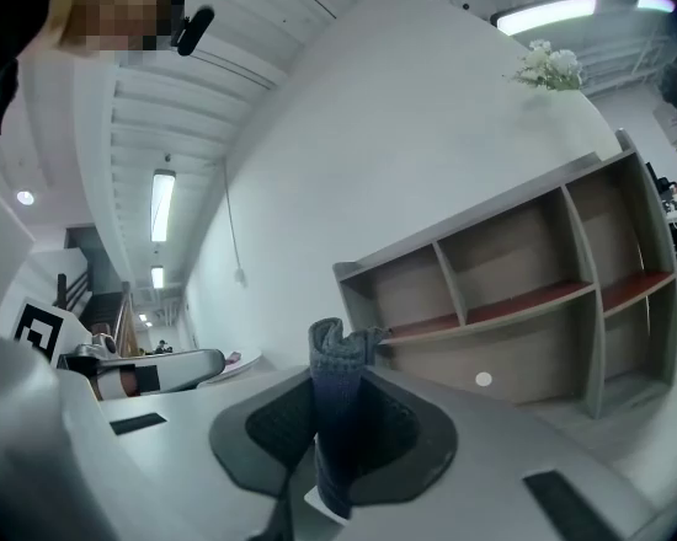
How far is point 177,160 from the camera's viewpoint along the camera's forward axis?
131.1 centimetres

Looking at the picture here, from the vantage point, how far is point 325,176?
2.512ft

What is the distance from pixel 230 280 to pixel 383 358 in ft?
4.656

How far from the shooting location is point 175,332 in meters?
4.272

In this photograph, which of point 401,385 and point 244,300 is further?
point 244,300

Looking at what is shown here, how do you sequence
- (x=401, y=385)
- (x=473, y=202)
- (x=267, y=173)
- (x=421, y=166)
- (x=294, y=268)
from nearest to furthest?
(x=401, y=385) < (x=473, y=202) < (x=421, y=166) < (x=294, y=268) < (x=267, y=173)

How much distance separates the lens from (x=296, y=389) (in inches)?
3.19

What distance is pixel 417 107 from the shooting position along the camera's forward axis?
0.496 metres

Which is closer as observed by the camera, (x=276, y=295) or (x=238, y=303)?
(x=276, y=295)

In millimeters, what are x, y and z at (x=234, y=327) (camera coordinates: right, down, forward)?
(-956, 526, 1540)

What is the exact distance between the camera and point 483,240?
426mm

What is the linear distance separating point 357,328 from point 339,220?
1.402ft

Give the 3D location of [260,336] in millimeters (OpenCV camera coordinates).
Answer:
(-560, 473, 1234)

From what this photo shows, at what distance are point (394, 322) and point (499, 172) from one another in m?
0.566

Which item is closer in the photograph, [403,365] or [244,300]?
[403,365]

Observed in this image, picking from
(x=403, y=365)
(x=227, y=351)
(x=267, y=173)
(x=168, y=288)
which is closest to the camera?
(x=403, y=365)

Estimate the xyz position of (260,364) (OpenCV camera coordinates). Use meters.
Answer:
(-0.610, 0.735, 1.297)

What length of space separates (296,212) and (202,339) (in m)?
3.029

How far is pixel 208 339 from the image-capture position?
228.2cm

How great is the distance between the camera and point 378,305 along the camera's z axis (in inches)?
25.53

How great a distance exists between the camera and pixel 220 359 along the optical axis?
0.439 ft

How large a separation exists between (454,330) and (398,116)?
0.720 metres

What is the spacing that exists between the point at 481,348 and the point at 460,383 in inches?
5.34
